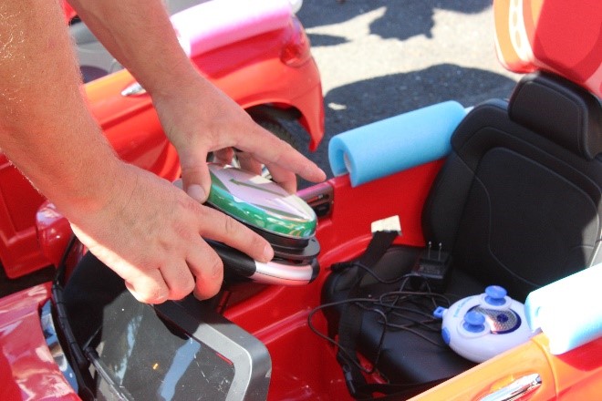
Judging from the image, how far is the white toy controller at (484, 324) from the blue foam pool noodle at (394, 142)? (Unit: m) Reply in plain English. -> The vector from the white toy controller at (484, 324) to the blue foam pool noodle at (394, 142) has a length of 0.28 m.
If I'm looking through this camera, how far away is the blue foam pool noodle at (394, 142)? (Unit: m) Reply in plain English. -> From the viewpoint of this photo, the blue foam pool noodle at (394, 142) is 1.50 m away.
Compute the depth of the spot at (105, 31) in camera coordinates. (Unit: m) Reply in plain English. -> Looking through the camera, the spot at (105, 31) is about 1.23 m away.
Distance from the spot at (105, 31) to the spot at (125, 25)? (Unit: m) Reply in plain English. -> The distance from the spot at (125, 25) to the spot at (105, 31) is 0.03 m.
